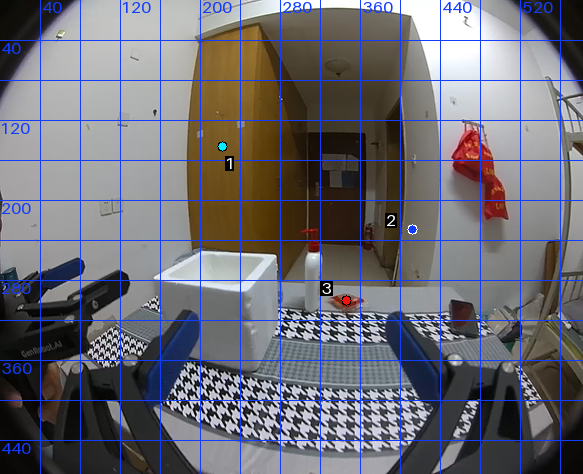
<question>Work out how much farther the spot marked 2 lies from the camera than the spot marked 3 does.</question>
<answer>about 1.21 meters</answer>
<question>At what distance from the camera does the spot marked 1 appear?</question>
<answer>about 1.48 meters</answer>
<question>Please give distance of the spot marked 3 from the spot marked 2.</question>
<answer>about 1.54 meters</answer>
